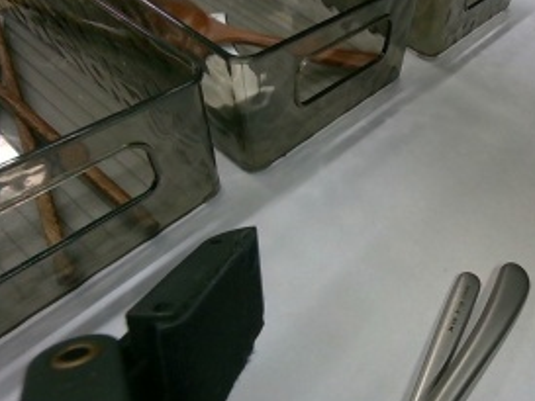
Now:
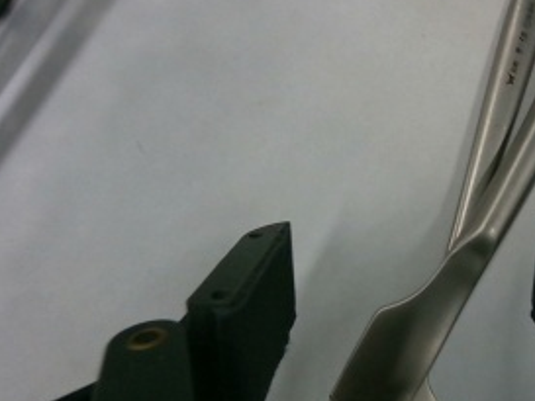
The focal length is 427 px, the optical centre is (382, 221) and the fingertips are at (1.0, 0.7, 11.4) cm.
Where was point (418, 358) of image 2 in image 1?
out of view
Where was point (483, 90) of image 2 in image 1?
[433, 333]
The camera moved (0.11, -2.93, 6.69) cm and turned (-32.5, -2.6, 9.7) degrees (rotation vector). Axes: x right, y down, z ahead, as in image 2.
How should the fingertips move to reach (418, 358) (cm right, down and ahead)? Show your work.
Match in image 1: out of view, so can't triangulate
Estimated depth ≈ 12.0 cm
Right of the camera = (x − centre x) × depth ÷ focal length = (418 − 382) × 12.0 ÷ 427 = 1.0 cm
Down from the camera = (y − centre y) × depth ÷ focal length = (358 − 221) × 12.0 ÷ 427 = 3.9 cm
Offset = (right, down, depth) − fingertips = (1.0, 3.9, 12.0) − (1.0, 0.7, 11.4) = (0.0, 3.2, 0.6) cm
Between the fingers? no
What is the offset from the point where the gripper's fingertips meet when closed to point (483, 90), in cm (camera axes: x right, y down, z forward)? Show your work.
Match in image 1: (433, 333)
Lens distortion: small
Corrected for the turn = (433, 333) rotated by (32.5, 2.6, -9.7) degrees = (452, 72)
Parallax in x = 452 − 483 = -31 px
Pixels from centre = 452 − 382 = 70 px
Depth = (focal length × move right − pixels from centre × move ahead) ÷ parallax = (427 × 0.11 − 70 × 6.69) ÷ (-31) = (46.97 − 468.3) ÷ (-31) = -421.33 ÷ (-31) = 13.6 cm
Right of the camera = (x − centre x) × depth ÷ focal length = (483 − 382) × 13.6 ÷ 427 = 3.2 cm
Down from the camera = (y − centre y) × depth ÷ focal length = (90 − 221) × 13.6 ÷ 427 = -4.2 cm
Offset = (right, down, depth) − fingertips = (3.2, -4.2, 13.6) − (1.0, 0.7, 11.4) = (2.2, -4.9, 2.2) cm
Between the fingers? no
